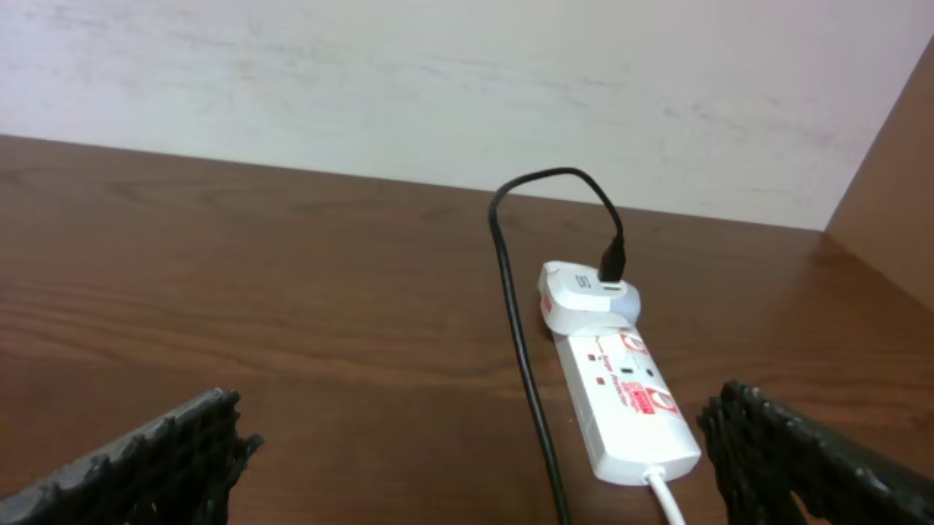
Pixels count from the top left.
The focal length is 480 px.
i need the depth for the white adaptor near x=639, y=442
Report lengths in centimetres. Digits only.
27
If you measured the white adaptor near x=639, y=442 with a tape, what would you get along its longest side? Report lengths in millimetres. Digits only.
155
